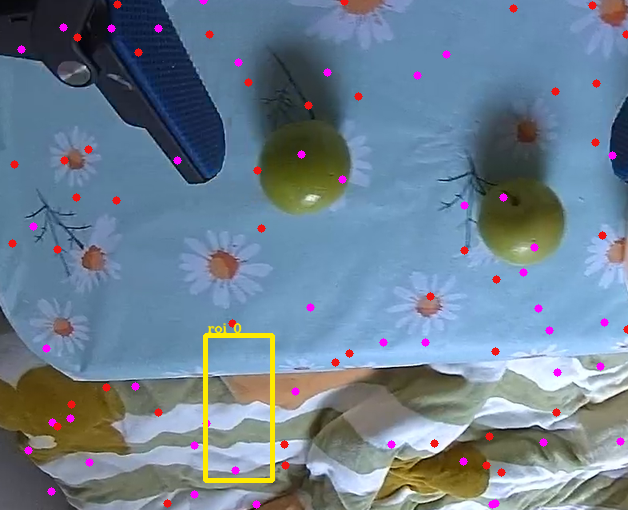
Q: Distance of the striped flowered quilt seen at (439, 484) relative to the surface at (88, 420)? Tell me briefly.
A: approx 51.7 cm
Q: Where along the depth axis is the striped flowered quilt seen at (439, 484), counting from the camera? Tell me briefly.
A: Roughly 67.2 cm from the viewpoint.
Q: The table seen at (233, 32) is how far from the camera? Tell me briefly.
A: Roughly 25.9 cm.
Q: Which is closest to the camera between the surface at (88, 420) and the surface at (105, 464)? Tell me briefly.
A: That's the surface at (88, 420).
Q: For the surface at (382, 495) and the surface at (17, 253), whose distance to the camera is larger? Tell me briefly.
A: That would be the surface at (382, 495).
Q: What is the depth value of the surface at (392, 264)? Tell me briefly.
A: Somewhere near 33.1 cm.
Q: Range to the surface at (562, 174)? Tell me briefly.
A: Maybe 29.3 cm.
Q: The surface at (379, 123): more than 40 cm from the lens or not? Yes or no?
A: No.
